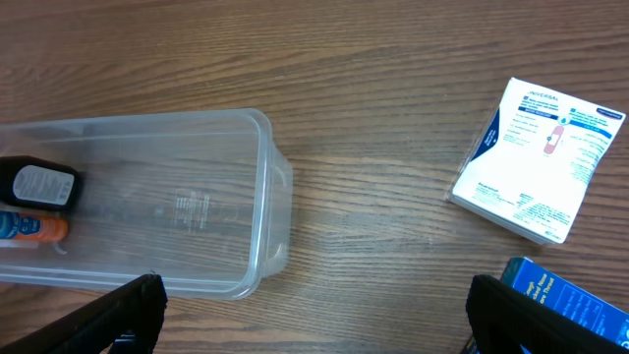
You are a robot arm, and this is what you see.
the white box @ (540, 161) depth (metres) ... 0.234
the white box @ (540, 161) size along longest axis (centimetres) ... 11.1
